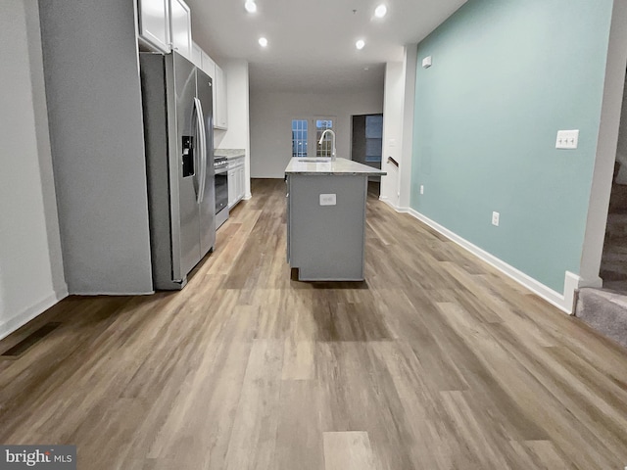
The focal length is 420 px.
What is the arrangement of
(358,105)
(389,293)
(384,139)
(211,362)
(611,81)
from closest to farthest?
(211,362)
(611,81)
(389,293)
(384,139)
(358,105)

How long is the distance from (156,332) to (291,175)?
147 cm

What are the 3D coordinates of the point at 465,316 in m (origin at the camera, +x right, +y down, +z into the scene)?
(0.96, 0.51, 2.61)

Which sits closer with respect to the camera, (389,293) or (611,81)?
(611,81)

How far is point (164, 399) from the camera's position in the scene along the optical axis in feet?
5.64

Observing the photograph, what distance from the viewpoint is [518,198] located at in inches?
131

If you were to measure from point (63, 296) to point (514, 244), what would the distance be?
11.1 feet

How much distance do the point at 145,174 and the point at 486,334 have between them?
2.34 metres

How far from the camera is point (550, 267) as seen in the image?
2891mm

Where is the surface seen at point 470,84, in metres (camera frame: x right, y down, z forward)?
(1.60, -1.53, 4.25)

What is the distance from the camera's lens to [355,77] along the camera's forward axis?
9.45 metres

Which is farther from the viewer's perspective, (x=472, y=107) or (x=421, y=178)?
(x=421, y=178)

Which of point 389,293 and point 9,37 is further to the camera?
point 389,293

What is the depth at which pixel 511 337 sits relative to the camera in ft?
7.64

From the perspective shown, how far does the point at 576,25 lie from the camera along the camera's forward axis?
2.62 meters

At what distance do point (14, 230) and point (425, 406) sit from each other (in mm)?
2306

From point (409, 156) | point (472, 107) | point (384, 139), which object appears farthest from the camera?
point (384, 139)

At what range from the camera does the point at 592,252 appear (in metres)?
2.58

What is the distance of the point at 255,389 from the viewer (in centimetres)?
180

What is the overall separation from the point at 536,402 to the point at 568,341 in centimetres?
74

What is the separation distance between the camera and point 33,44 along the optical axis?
2461 mm

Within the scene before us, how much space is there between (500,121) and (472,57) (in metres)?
1.02

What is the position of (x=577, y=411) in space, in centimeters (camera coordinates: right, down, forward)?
(105, 70, 166)
